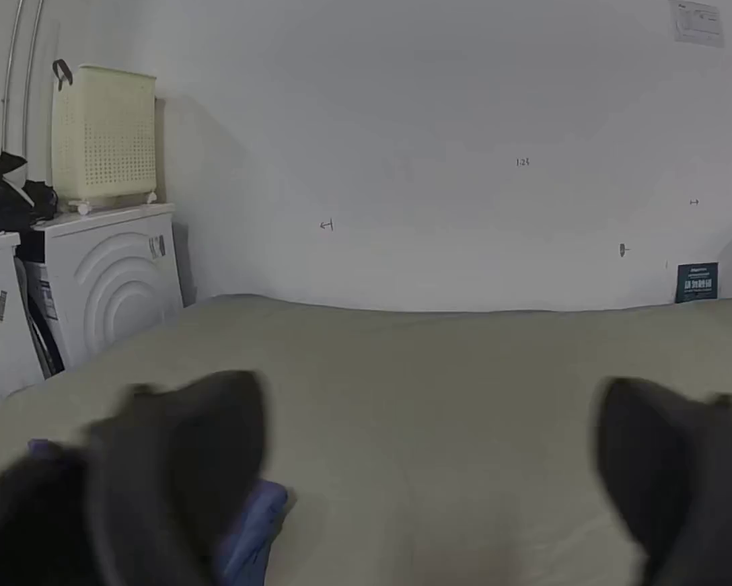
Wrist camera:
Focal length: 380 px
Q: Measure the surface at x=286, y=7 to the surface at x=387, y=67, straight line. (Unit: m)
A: 0.462
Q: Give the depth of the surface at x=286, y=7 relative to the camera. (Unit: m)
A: 1.077
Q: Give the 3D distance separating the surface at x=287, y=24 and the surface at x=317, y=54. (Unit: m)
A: 0.180
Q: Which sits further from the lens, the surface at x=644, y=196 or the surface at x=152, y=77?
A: surface at x=152, y=77
